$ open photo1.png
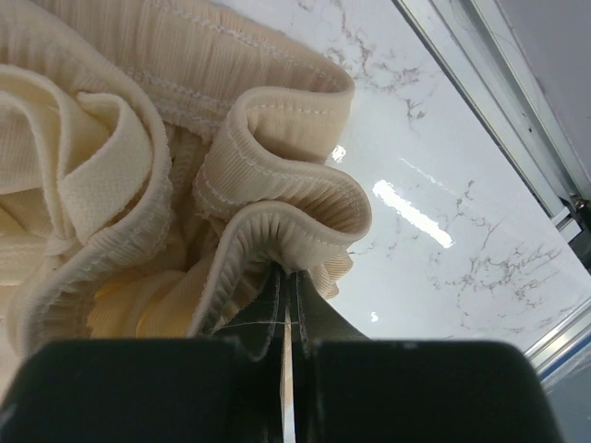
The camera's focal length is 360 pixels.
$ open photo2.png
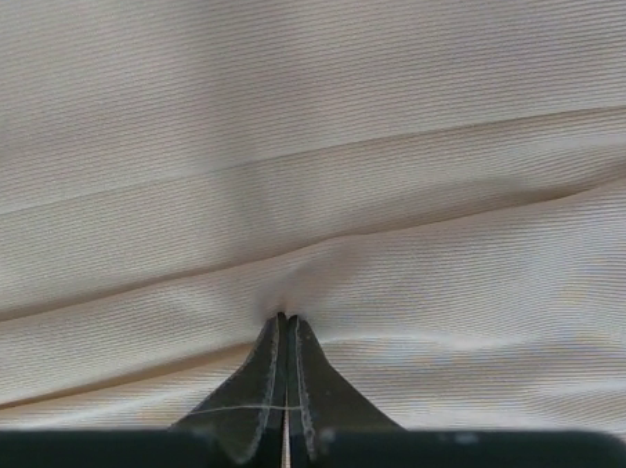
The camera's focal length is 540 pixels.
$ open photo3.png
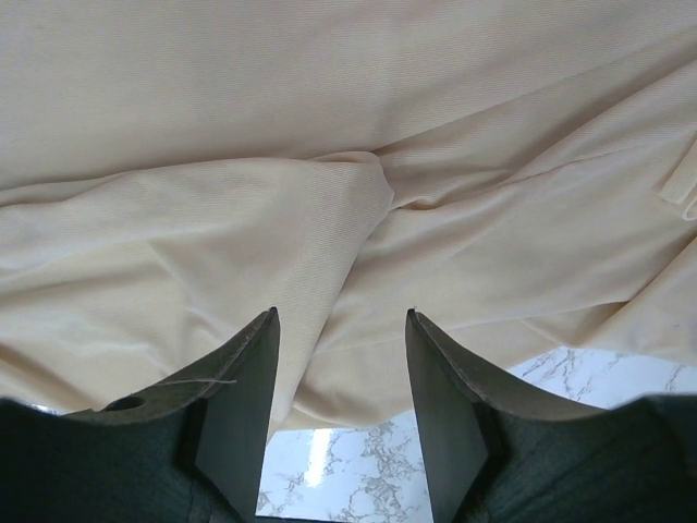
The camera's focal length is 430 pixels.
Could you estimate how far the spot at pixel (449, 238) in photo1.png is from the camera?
That's 0.192 m.
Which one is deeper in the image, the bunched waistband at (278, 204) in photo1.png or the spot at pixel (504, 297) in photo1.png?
The spot at pixel (504, 297) in photo1.png, it's more distant.
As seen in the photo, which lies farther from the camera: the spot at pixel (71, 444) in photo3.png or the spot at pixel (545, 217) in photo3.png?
The farther one is the spot at pixel (545, 217) in photo3.png.
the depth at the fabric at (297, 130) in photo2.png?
That's 0.127 m.
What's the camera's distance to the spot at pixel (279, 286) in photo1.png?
Roughly 0.117 m from the viewpoint.
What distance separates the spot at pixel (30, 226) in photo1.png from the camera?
I'd say 0.120 m.
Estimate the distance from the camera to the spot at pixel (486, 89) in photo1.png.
0.174 m.
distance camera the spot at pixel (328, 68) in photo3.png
Looks like 0.206 m.
